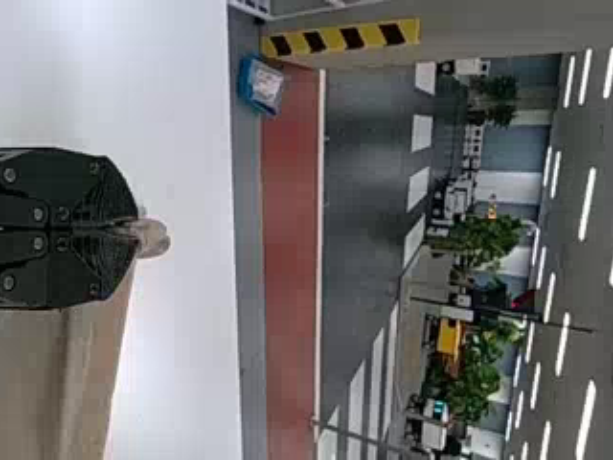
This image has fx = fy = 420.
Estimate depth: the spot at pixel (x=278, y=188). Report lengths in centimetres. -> about 265.3cm
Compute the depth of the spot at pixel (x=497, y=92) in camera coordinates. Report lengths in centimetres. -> about 1300.0cm
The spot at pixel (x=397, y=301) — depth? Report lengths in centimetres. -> about 650.4cm
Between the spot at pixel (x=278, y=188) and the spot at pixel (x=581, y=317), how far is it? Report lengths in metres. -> about 6.495m
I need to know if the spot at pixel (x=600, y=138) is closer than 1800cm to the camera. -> yep
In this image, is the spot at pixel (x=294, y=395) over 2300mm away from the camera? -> yep
